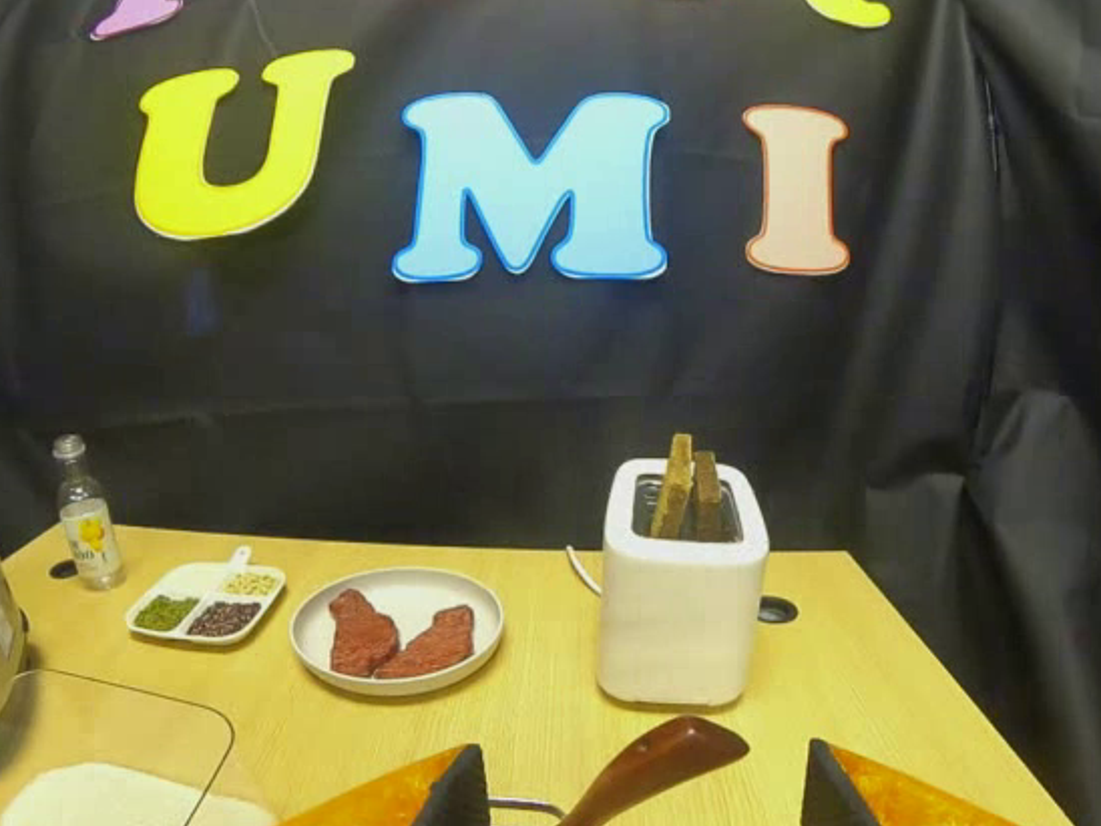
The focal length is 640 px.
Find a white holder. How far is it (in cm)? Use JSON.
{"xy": [676, 613], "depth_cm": 45.0}
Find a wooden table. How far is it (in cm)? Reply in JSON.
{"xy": [756, 712], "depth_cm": 48.1}
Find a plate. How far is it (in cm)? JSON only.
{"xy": [398, 630], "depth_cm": 55.7}
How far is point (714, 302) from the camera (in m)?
0.862
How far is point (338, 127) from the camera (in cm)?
66.6
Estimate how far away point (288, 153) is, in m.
0.648
